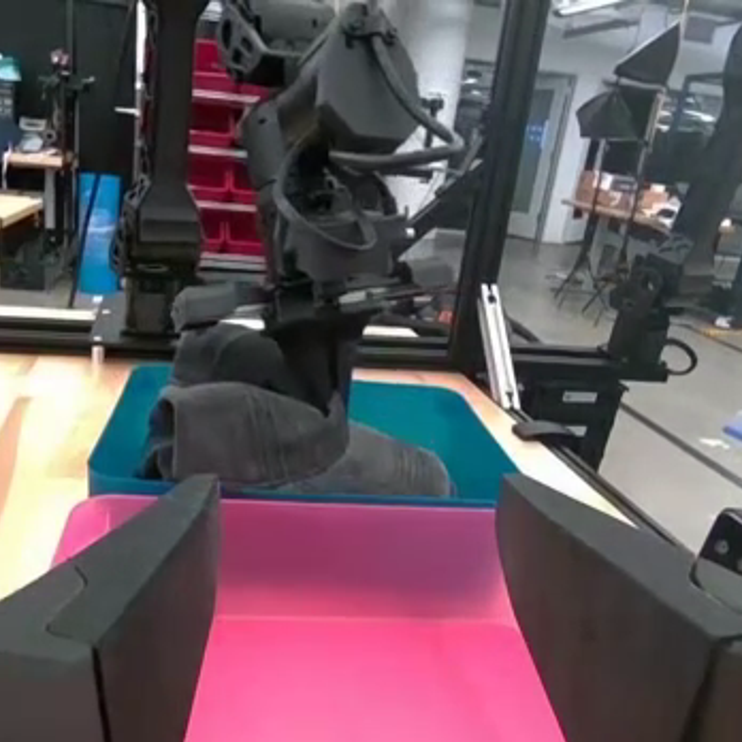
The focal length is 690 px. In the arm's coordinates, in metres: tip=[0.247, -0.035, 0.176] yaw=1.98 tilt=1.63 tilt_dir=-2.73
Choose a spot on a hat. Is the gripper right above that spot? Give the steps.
Hat: at (252, 416)
Spot straight below the gripper: below the image
Error right in the image ≈ -0.028 m
Error up in the image ≈ 0.255 m
Image right, in the arm's axes = (cos(yaw), sin(yaw)) = (cos(1.98), sin(1.98)) = (-0.398, 0.917)
Image up, in the arm's axes = (-sin(yaw), cos(yaw)) = (-0.917, -0.398)
Move = error right × image right + error up × image up = -0.028 × (-0.398, 0.917) + 0.255 × (-0.917, -0.398) = (-0.223, -0.127) m
New position = tip + move = (0.247, -0.035) + (-0.223, -0.127) = (0.024, -0.162) m
Length of the move = √((-0.223)² + (-0.127)²) = 0.257 m
Lined up (within 0.02 m)? 0.257 ≥ 0.02, so no
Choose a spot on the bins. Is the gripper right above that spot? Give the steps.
Bins: at (359, 566)
Spot straight below the gripper: below the image
Error right in the image ≈ 0.039 m
Error up in the image ≈ 0.234 m
Image right, in the arm's axes = (cos(yaw), sin(yaw)) = (cos(1.98), sin(1.98)) = (-0.398, 0.917)
Image up, in the arm's axes = (-sin(yaw), cos(yaw)) = (-0.917, -0.398)
Move = error right × image right + error up × image up = 0.039 × (-0.398, 0.917) + 0.234 × (-0.917, -0.398) = (-0.230, -0.057) m
New position = tip + move = (0.247, -0.035) + (-0.230, -0.057) = (0.017, -0.092) m
Length of the move = √((-0.230)² + (-0.057)²) = 0.237 m
Lined up (within 0.02 m)? 0.237 ≥ 0.02, so no
